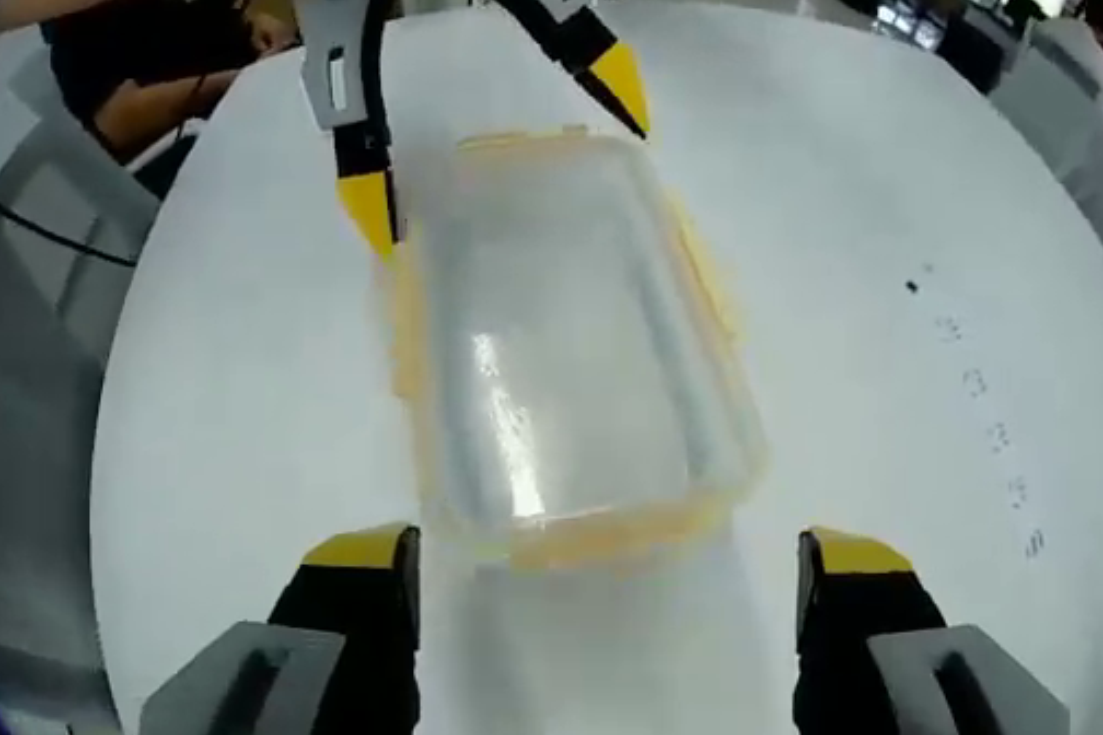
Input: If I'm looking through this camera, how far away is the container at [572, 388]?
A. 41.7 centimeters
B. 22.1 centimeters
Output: B
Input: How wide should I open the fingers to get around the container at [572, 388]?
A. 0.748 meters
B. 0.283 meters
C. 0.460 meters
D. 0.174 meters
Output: D
